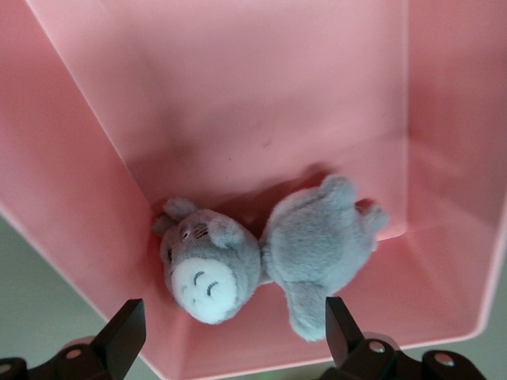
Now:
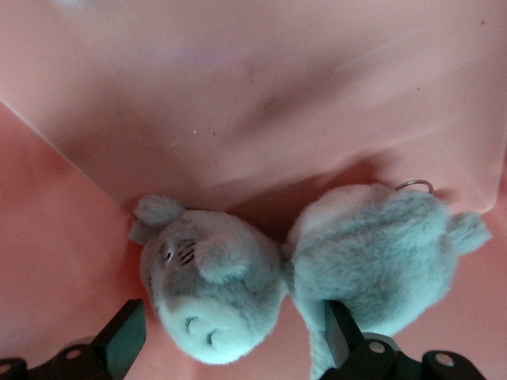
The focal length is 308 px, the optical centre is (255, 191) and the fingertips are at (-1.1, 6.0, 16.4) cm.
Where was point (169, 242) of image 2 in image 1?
[188, 224]
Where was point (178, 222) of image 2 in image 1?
[195, 214]
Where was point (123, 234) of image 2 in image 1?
[148, 227]
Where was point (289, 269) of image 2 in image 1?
[266, 248]
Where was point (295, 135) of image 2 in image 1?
[276, 155]
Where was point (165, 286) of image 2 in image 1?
[183, 251]
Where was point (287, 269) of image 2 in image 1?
[264, 251]
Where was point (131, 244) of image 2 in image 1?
[153, 235]
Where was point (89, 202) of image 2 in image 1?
[133, 198]
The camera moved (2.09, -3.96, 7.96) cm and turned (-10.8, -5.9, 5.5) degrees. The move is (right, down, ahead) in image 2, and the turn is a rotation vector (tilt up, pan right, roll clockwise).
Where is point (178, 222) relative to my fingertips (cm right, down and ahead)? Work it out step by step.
Same point in image 1: (195, 214)
Lens distortion: small
Corrected for the turn = (195, 214) rotated by (10.8, 5.9, -5.5) degrees = (227, 160)
Disparity in y = 160 - 222 = -62 px
Pixels from centre = 160 - 191 = -31 px
Depth = (focal length · move down - pixels from centre · move ahead) / disparity = (308 · (-3.96) - (-31) · 7.96) / (-62) = (-1219.68 - (-246.76)) / (-62) = -972.92 / (-62) = 15.7 cm
Right of the camera = (x - centre x) · depth / focal length = (178 - 255) · 15.7 / 308 = -3.9 cm
Down from the camera = (y - centre y) · depth / focal length = (222 - 191) · 15.7 / 308 = 1.6 cm
From the fingertips = (right, down, depth) - fingertips = (-3.9, 1.6, 15.7) - (-1.1, 6.0, 16.4) = (-2.8, -4.4, -0.7) cm
Between the fingers? no
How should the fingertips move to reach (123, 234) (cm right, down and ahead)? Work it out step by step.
Same point in image 1: (148, 227)
Lens distortion: small
Corrected for the turn = (148, 227) rotated by (10.8, 5.9, -5.5) degrees = (184, 177)
Disparity in x = 184 - 123 = 61 px
Pixels from centre = 184 - 255 = -71 px
Depth = (focal length · move right - pixels from centre · move ahead) / disparity = (308 · 2.09 - (-71) · 7.96) / 61 = (643.72 - (-565.16)) / 61 = 1208.88 / 61 = 19.8 cm
Right of the camera = (x - centre x) · depth / focal length = (123 - 255) · 19.8 / 308 = -8.5 cm
Down from the camera = (y - centre y) · depth / focal length = (234 - 191) · 19.8 / 308 = 2.8 cm
From the fingertips = (right, down, depth) - fingertips = (-8.5, 2.8, 19.8) - (-1.1, 6.0, 16.4) = (-7.4, -3.2, 3.4) cm
Between the fingers? no
